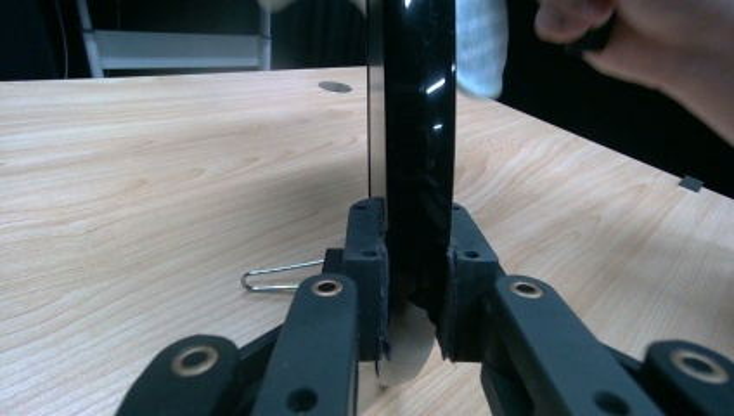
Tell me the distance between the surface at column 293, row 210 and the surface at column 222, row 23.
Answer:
Around 66.7 inches.
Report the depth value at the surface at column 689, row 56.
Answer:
Estimated at 7.9 inches.
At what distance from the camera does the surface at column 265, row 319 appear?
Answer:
Approximately 7.8 inches.
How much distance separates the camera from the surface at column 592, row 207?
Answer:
14.7 inches, roughly.
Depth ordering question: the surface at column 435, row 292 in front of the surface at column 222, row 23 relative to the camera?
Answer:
yes
